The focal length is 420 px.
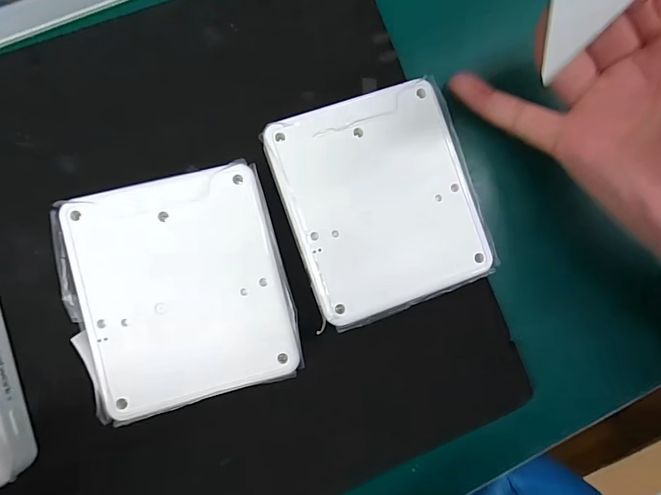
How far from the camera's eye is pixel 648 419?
88.7 centimetres

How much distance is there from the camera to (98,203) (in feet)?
0.577

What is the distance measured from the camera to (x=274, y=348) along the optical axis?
0.594 feet

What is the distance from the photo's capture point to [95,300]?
0.173m

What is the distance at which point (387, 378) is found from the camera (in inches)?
7.73

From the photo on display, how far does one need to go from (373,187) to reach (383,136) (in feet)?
0.078

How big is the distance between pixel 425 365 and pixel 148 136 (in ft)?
0.554

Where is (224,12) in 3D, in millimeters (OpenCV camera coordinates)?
(-51, -113, 201)

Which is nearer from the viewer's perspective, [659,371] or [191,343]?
[191,343]

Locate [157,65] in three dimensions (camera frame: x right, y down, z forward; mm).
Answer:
(-82, -86, 197)

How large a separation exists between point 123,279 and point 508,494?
0.261m

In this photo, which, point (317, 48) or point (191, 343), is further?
point (317, 48)

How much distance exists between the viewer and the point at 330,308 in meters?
0.184

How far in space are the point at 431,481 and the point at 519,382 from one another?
6.7 cm

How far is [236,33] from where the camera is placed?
0.659ft

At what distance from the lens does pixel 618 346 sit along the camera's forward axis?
227 mm

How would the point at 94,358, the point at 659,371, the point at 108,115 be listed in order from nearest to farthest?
the point at 94,358, the point at 108,115, the point at 659,371

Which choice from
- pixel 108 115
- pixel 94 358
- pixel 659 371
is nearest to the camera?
pixel 94 358

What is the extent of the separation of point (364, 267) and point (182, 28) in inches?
5.59

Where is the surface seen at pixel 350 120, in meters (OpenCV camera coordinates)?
(0.009, -0.057, 0.188)

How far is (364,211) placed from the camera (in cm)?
18.8

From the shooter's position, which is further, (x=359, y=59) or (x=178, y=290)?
(x=359, y=59)
